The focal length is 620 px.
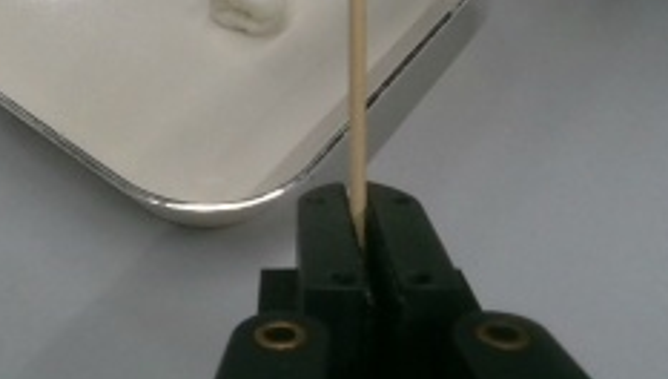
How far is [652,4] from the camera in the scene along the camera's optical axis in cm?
23.8

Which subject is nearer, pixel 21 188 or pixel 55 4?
pixel 21 188

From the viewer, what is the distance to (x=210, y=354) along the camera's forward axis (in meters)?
0.131

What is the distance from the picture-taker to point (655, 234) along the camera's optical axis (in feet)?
0.573

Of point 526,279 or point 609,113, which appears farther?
point 609,113

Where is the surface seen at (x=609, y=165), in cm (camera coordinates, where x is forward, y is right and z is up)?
(18.7, 7.9, 0.7)

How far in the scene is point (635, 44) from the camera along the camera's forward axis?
0.729 ft

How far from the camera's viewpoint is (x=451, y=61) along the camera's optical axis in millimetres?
200

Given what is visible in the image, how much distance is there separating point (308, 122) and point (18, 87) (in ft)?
0.257

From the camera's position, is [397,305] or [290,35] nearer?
[397,305]

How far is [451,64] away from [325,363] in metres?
0.151

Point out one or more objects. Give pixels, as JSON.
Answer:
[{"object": "wooden skewer", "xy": [354, 30]}]

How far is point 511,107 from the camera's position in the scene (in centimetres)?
19.3

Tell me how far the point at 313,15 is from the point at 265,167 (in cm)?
6.3

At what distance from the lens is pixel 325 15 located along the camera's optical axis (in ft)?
0.651

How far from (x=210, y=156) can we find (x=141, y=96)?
2.7 cm

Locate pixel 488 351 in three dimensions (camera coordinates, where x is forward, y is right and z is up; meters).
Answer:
(0.066, 0.016, -0.017)

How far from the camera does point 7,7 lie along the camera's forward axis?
176 mm
